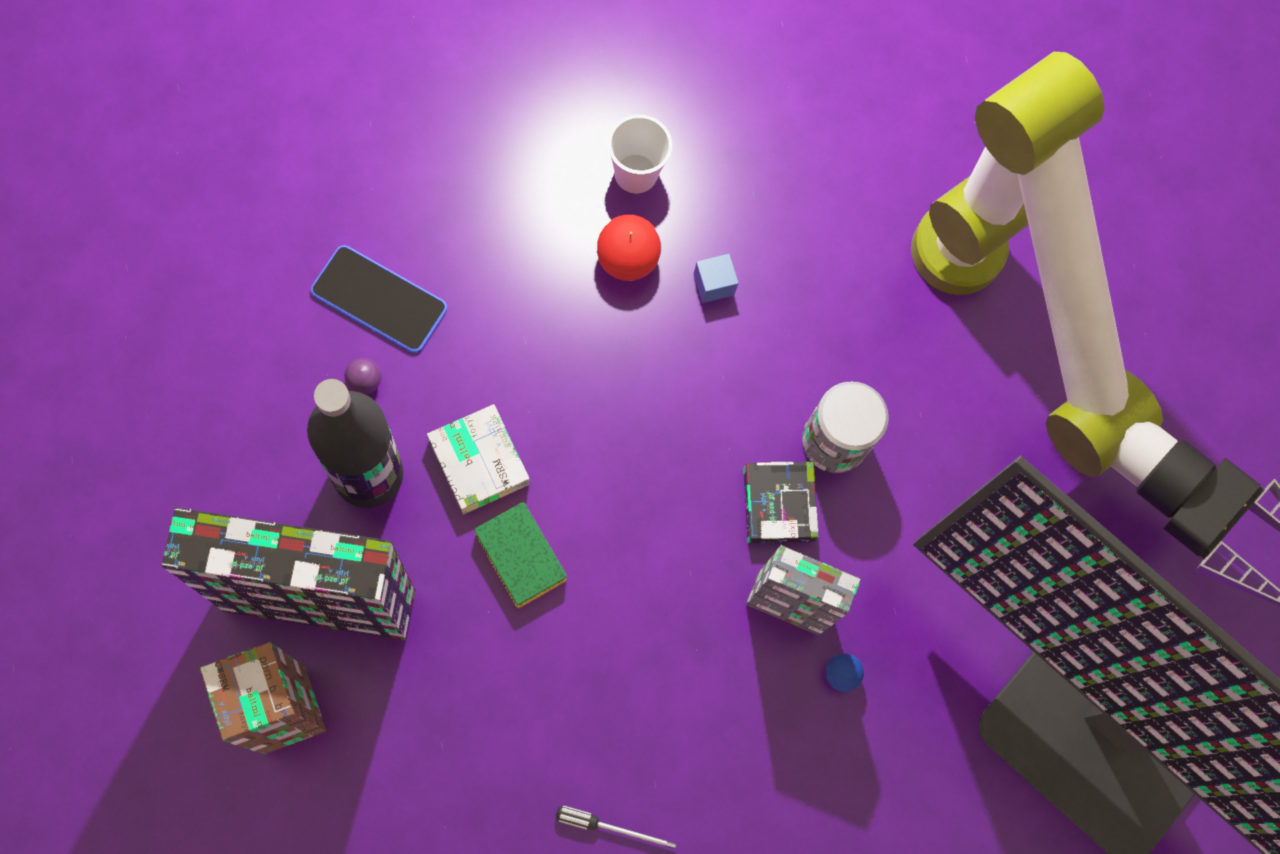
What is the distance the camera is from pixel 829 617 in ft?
5.033

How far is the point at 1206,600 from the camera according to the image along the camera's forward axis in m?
1.676

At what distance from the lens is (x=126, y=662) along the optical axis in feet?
5.210

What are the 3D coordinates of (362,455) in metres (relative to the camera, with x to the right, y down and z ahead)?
(-0.264, 0.027, 1.460)

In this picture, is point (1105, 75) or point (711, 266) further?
point (1105, 75)

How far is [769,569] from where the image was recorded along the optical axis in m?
1.510

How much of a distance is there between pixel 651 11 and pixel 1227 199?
2.348 feet

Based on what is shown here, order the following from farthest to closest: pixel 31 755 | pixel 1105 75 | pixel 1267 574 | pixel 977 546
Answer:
pixel 1105 75
pixel 1267 574
pixel 31 755
pixel 977 546

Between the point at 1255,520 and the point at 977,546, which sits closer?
the point at 977,546

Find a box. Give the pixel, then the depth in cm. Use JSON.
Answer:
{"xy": [780, 502], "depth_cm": 164.9}

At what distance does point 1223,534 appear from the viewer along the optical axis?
1.559 metres

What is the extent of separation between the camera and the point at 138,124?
174.5cm

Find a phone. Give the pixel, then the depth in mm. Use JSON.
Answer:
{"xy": [379, 299], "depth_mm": 1700}

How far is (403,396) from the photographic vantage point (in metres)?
1.681

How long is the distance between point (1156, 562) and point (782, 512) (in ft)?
1.379

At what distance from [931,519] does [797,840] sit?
0.375 m

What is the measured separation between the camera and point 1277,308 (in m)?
1.773

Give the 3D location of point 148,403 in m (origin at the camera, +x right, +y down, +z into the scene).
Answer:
(-0.533, -0.025, 1.661)

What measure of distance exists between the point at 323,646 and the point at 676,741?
1.255 feet
